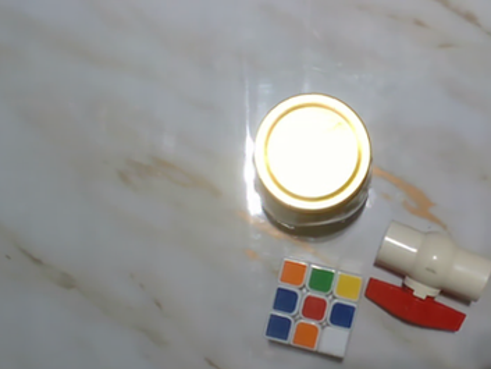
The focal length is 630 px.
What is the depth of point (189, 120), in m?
0.462
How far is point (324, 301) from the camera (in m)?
0.406
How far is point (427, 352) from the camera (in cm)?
46.1
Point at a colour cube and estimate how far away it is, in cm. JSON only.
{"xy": [319, 291], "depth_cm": 40.7}
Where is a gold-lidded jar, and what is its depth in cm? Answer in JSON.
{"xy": [313, 139], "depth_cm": 37.6}
